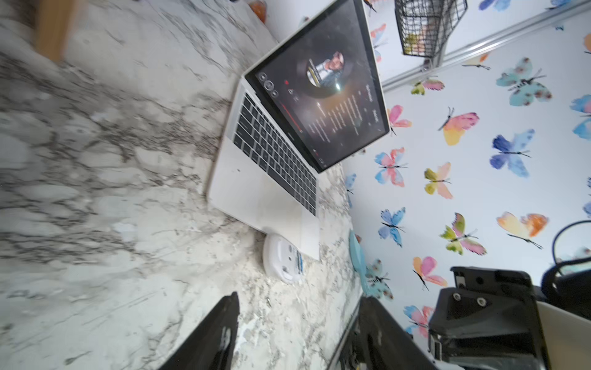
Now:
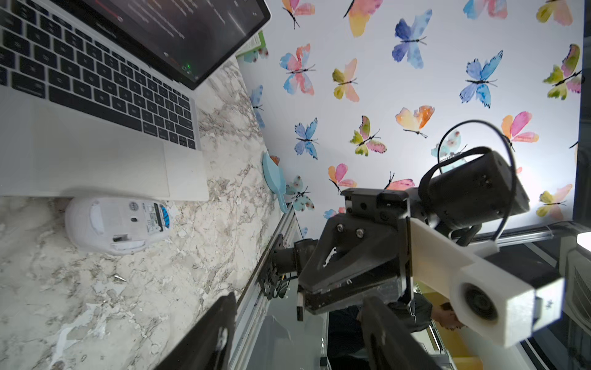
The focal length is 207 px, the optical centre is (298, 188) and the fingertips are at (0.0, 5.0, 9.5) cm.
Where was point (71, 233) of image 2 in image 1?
[267, 255]
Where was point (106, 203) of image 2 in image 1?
[282, 241]
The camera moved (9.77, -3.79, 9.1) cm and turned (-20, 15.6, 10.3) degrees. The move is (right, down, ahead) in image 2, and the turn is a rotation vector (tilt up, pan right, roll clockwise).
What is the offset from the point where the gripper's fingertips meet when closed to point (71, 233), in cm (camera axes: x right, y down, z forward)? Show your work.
In image 1: (267, 255)
Lens distortion: small
With the camera's turn undone = (267, 255) rotated by (20, -15.6, -10.3) degrees = (215, 192)
Disparity in x = 215 − 71 = 144 px
Pixels from centre = 215 − 298 = -83 px
Depth = (focal length × move right − pixels from centre × move ahead) / disparity = (207 × 9.77 − (-83) × 9.1) / 144 = (2022.39 − (-755.3)) / 144 = 2777.69 / 144 = 19.3 cm
Right of the camera ≈ -21.2 cm
Down from the camera ≈ 3.9 cm
From the fingertips = (right, down, depth) − fingertips = (-21.2, 3.9, 19.3) − (0.0, 5.0, 9.5) = (-21.2, -1.1, 9.8) cm
Would the fingertips close on that exact spot? no
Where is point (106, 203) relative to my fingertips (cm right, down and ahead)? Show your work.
In image 1: (282, 241)
Lens distortion: small
With the camera's turn undone = (282, 241) rotated by (20, -15.6, -10.3) degrees = (227, 176)
Disparity in x = 227 − 106 = 121 px
Pixels from centre = 227 − 298 = -71 px
Depth = (focal length × move right − pixels from centre × move ahead) / disparity = (207 × 9.77 − (-71) × 9.1) / 121 = (2022.39 − (-646.1)) / 121 = 2668.49 / 121 = 22.1 cm
Right of the camera = (x − centre x) × depth / focal length = (106 − 298) × 22.1 / 207 = -20.5 cm
Down from the camera = (y − centre y) × depth / focal length = (203 − 188) × 22.1 / 207 = 1.6 cm
From the fingertips = (right, down, depth) − fingertips = (-20.5, 1.6, 22.1) − (0.0, 5.0, 9.5) = (-20.5, -3.4, 12.6) cm
Would the fingertips close on that exact spot? no
